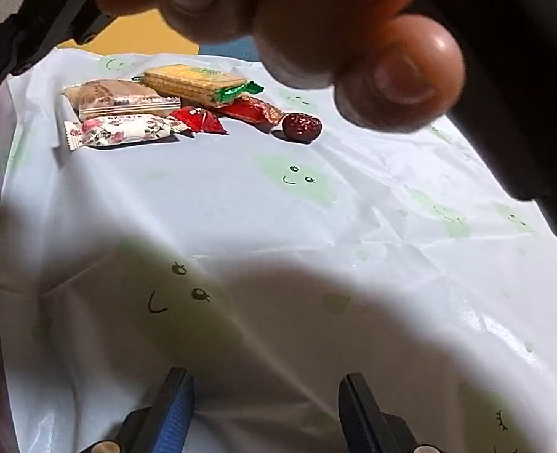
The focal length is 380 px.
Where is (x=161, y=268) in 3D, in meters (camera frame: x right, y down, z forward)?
(-0.046, 0.016, 0.145)

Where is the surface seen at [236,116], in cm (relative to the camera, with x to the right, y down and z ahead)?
(-3.6, -9.6, 31.8)

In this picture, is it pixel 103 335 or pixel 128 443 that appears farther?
pixel 103 335

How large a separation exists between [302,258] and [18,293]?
13.6 cm

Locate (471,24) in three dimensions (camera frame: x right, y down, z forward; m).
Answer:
(0.026, -0.028, 0.041)

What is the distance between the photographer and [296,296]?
0.168 m

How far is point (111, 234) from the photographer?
0.159 m

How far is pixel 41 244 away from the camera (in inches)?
6.08

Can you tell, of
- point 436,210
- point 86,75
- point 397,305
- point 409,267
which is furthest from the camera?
point 86,75

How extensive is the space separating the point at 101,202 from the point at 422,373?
173 millimetres

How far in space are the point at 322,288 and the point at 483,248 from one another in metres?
0.161

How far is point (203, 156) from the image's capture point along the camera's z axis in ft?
0.816

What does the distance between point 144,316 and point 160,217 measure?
0.068 metres

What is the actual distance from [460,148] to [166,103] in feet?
1.271

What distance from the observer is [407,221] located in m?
0.256

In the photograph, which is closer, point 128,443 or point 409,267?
point 128,443

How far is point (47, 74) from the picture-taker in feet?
0.968

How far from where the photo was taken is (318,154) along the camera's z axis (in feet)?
1.001

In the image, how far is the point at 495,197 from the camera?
36.3cm

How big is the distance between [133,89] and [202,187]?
11.5 cm

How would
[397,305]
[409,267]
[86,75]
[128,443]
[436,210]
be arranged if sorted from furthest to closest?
1. [86,75]
2. [436,210]
3. [409,267]
4. [397,305]
5. [128,443]

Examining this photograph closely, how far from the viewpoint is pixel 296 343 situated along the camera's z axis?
14.6 cm
